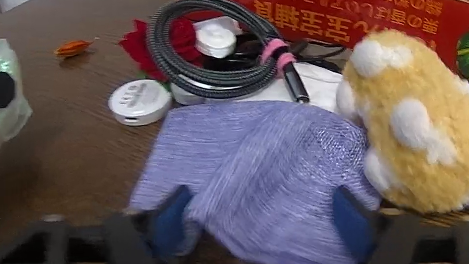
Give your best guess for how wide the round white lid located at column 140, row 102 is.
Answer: 3.9 cm
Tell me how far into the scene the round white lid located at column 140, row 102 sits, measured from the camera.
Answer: 21.7 cm
